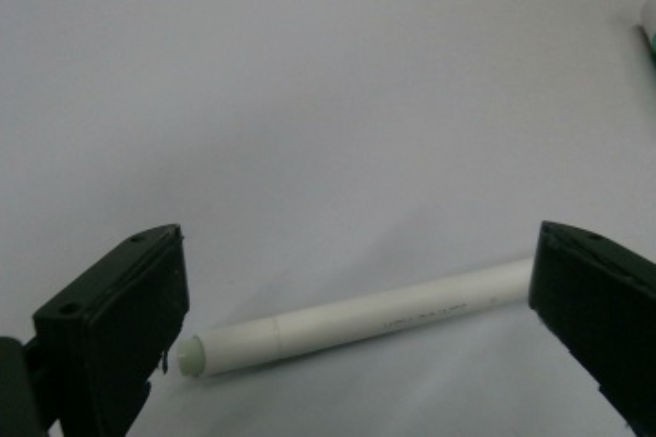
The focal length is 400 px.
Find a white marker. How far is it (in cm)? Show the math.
Location: (296, 332)
Edges: (352, 299), (361, 337)
Apparent size = sqrt((361 - 352)^2 + (337 - 299)^2) = 39 px
Physical size: about 1.2 cm
Depth = focal length * physical size / apparent size = 400 * 1.2 / 39 = 12.3 cm
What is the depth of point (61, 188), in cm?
15.1
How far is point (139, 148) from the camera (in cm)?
16.3
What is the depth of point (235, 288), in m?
0.14
